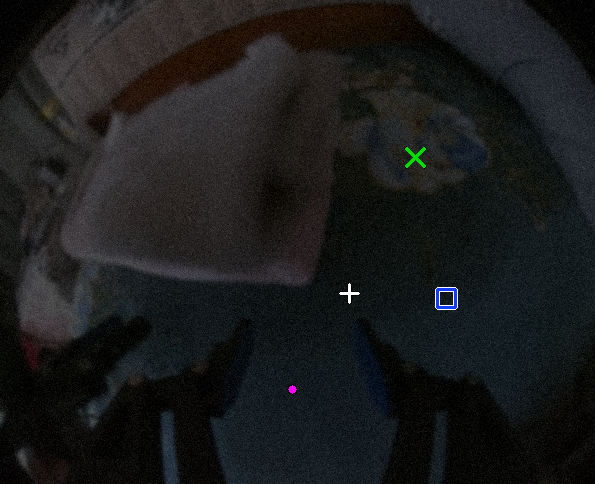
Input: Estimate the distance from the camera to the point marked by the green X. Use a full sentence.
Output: The distance from the camera to the point marked by the green X comes out to 198 mm.
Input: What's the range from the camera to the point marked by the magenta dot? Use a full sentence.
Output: Relative to the camera, the point marked by the magenta dot sits at a depth of 150 mm.
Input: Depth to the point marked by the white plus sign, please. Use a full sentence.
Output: Measured from the camera, the point marked by the white plus sign is 168 mm away.
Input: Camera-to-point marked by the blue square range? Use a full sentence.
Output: The camera sees the point marked by the blue square at a depth of 147 mm.
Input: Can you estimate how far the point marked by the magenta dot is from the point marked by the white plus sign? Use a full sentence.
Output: The vector from the point marked by the white plus sign to the point marked by the magenta dot has a length of 85 mm.
